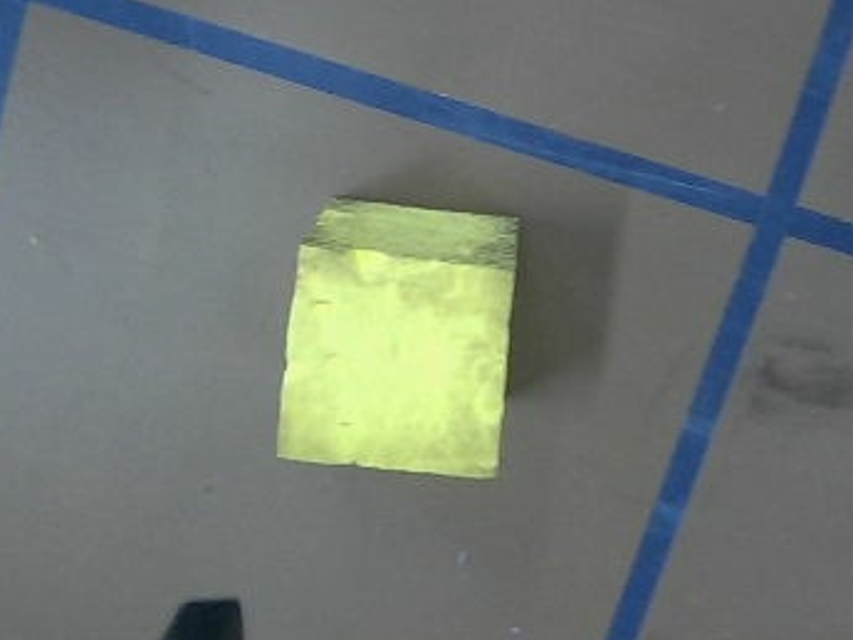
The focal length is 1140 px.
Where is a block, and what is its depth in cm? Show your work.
Position in the image: (399, 329)
Edges: (290, 327), (507, 347)
Apparent size = √((507 − 290)² + (347 − 327)²) = 218 px
Real size ≈ 5.7 cm
Distance = focal length × real size ÷ apparent size = 1140 × 5.7 ÷ 218 = 29.8 cm
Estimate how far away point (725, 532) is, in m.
0.369
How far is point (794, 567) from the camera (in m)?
0.370
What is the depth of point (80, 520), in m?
0.376
